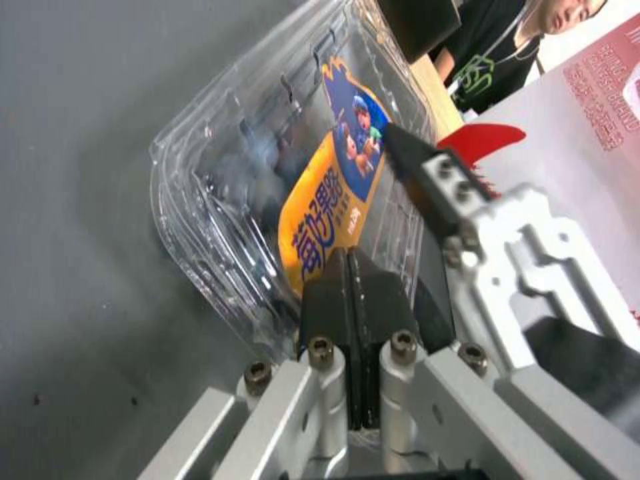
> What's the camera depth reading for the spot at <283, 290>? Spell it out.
fourteen centimetres
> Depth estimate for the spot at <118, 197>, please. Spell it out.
ten centimetres
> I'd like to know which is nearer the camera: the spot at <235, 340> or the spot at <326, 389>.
the spot at <326, 389>
